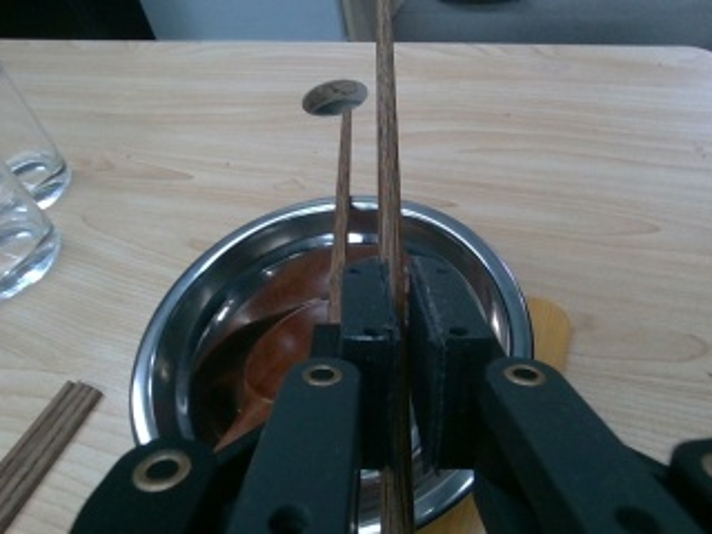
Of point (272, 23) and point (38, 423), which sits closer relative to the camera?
point (38, 423)

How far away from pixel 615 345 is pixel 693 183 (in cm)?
11.2

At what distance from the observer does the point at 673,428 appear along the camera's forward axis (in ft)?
0.569

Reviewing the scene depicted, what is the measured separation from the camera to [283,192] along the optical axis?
0.972ft

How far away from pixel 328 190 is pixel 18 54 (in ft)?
1.547

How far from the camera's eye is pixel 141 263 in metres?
0.277

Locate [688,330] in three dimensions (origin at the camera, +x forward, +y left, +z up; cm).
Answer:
(19.6, -13.6, -2.6)

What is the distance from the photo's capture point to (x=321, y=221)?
0.206 metres

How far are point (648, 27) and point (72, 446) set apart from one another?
1.752 metres

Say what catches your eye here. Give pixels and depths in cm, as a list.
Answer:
- steel bowl [506, 292]: 16.2 cm

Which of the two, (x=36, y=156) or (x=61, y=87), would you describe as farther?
(x=61, y=87)

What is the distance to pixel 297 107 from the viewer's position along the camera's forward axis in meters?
0.357

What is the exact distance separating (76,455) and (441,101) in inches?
11.54

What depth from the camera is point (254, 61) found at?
0.420 meters

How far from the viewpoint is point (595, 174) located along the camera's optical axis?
0.262 m

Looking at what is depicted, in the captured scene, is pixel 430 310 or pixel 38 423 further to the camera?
pixel 38 423

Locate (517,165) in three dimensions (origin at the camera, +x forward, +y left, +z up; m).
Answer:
(0.277, -0.092, 0.058)

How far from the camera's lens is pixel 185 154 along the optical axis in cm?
34.3
